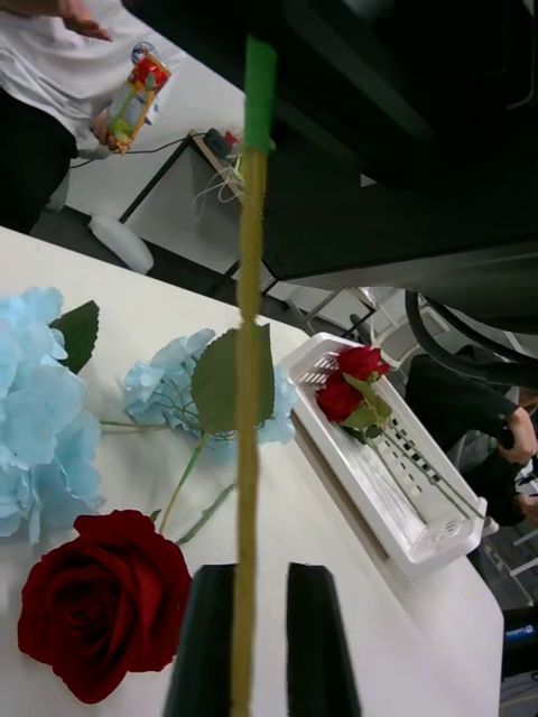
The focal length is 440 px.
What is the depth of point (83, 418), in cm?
25.8
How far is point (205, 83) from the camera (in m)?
1.999
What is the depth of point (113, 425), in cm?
39.3
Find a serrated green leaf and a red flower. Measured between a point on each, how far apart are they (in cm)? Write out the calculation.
Serrated green leaf: pixel (79, 329), depth ≈ 31.9 cm
Red flower: pixel (105, 603), depth ≈ 22.3 cm
Difference in the image plane ≈ 15.6 cm
Depth difference = 31.9 − 22.3 = 9.6 cm
Total distance = √(difference in the image plane² + depth difference²) = √(15.6² + 9.6²) = 18.3 cm
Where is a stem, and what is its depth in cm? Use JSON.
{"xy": [202, 441], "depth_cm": 40.0}
